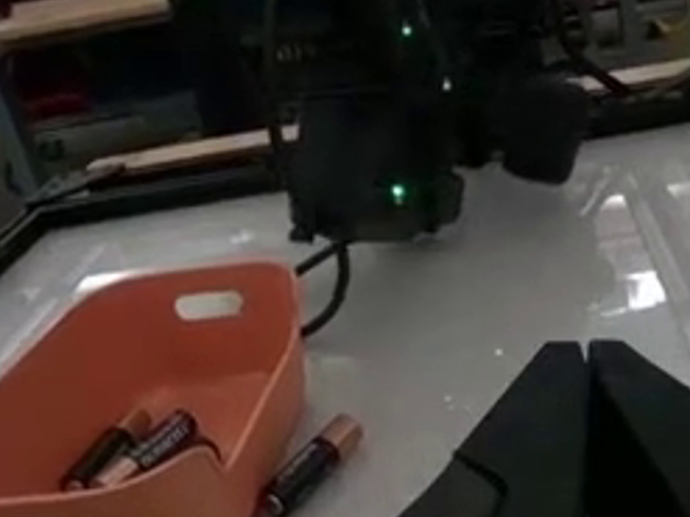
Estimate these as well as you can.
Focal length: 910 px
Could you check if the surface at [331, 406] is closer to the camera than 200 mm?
no
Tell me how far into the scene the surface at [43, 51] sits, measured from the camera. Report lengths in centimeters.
356.5 cm
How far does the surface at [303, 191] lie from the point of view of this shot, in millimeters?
442 mm
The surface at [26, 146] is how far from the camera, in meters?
3.495 m
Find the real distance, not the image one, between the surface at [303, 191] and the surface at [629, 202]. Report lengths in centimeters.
21.3 cm
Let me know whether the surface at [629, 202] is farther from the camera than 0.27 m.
yes
